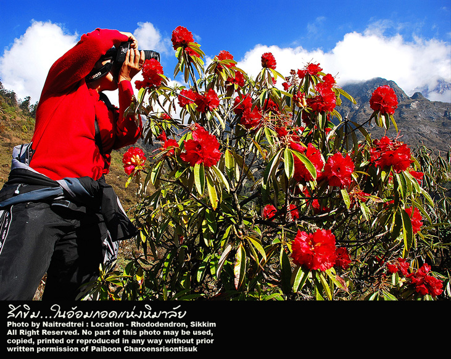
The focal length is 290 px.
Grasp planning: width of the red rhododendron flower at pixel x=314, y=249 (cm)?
10.8 cm
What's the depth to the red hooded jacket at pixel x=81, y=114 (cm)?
96.0 cm
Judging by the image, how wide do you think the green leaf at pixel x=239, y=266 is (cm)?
2.9 cm
